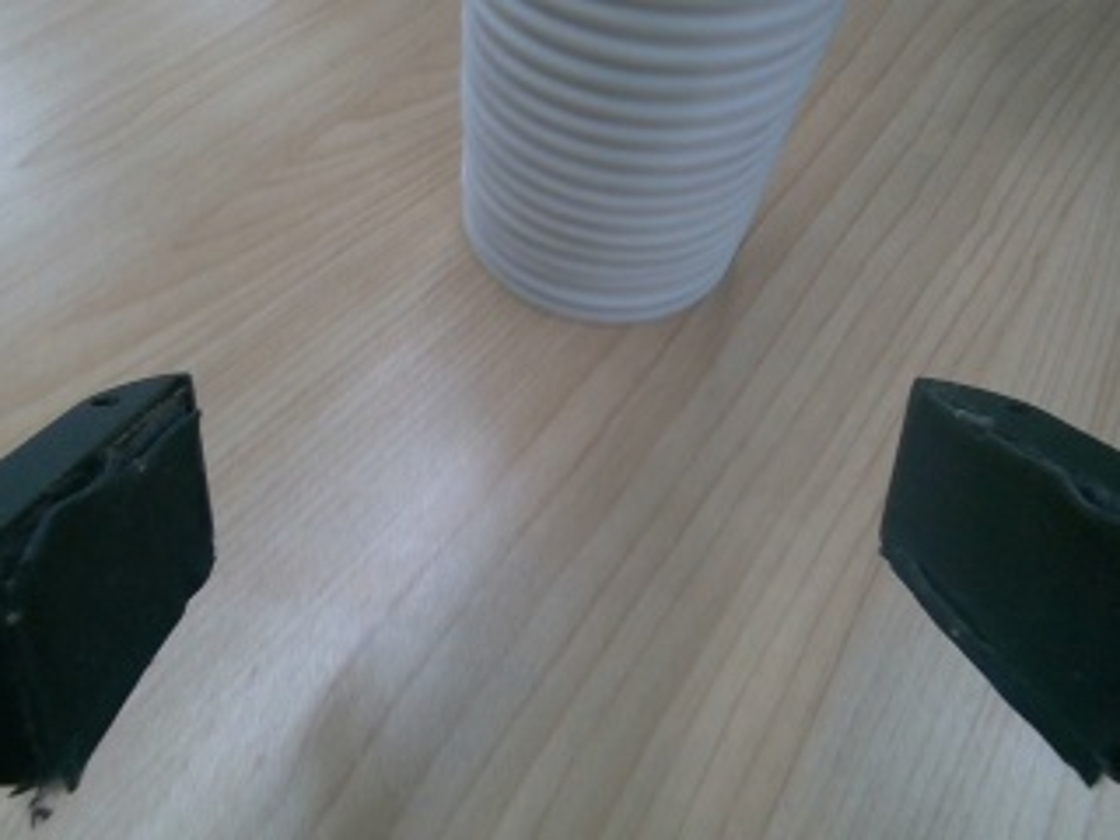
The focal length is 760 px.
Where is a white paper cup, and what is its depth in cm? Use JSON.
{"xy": [631, 96], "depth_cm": 13.3}
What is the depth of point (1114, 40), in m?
0.252
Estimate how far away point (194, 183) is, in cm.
20.2
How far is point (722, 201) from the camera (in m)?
0.161
